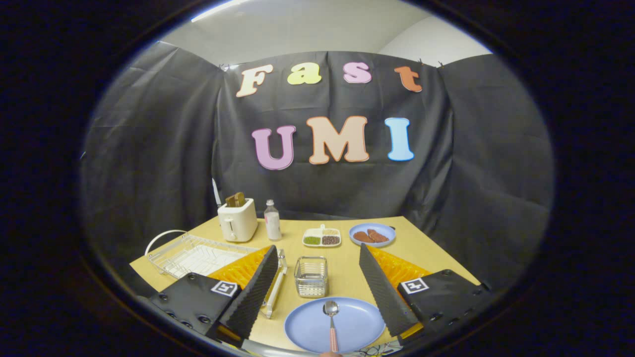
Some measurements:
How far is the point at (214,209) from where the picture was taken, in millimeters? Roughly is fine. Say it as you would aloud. One thousand forty-eight millimetres
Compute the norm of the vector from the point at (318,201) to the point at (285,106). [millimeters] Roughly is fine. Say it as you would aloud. Seven hundred forty-five millimetres
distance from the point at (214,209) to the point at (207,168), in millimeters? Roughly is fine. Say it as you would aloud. Three hundred fifty-nine millimetres
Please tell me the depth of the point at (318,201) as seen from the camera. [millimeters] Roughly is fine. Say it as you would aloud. One thousand six millimetres
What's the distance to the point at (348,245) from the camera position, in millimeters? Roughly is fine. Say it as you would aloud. Five hundred ninety-five millimetres
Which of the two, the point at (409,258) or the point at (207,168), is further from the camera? The point at (207,168)
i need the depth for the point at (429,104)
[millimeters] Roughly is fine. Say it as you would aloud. Eight hundred twenty-one millimetres
